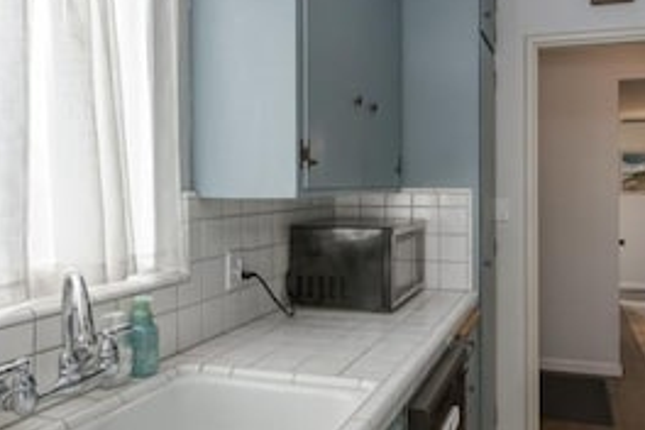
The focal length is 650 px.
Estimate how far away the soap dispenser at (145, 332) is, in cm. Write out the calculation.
Edges: (140, 296), (145, 377)
Actual size ≈ 18.2 cm
Size in the image = √((145 − 140)² + (377 − 296)²) = 81 px
Distance = focal length × actual size ÷ size in the image = 650 × 18.2 ÷ 81 = 146.0 cm
